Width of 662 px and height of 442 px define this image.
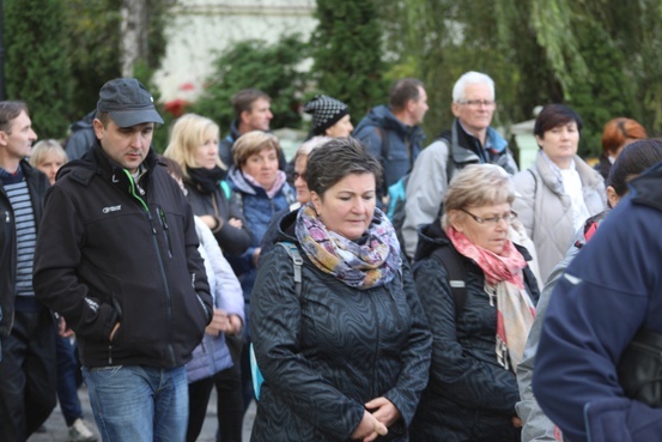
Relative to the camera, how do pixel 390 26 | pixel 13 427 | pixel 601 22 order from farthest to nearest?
pixel 390 26 > pixel 601 22 > pixel 13 427

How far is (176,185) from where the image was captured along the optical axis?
574cm

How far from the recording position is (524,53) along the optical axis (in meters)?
13.8

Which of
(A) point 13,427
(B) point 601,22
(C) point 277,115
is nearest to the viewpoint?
(A) point 13,427

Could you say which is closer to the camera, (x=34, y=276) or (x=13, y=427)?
(x=34, y=276)

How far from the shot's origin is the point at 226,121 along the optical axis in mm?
24322

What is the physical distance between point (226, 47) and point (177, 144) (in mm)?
21143

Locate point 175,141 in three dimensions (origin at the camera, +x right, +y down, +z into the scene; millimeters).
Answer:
(-928, -471, 7612)

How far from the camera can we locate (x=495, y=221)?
5.12 m

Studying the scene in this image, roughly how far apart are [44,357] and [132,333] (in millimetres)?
2101

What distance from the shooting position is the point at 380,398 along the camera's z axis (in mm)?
4602

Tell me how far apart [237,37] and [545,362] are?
32.4 metres

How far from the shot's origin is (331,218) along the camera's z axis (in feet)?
15.5

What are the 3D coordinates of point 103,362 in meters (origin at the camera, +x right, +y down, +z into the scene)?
(-0.94, 0.58, 5.26)

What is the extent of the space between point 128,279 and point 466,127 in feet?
11.7

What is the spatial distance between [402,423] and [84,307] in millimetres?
1435

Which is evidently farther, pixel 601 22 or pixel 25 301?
pixel 601 22

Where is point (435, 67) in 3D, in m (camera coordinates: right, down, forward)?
(1.16, -1.70, 14.19)

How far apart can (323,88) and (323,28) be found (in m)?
0.70

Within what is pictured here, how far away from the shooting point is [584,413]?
110 inches

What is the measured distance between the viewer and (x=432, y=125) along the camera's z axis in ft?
47.0

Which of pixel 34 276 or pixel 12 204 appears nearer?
pixel 34 276

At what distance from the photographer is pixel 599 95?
1272cm
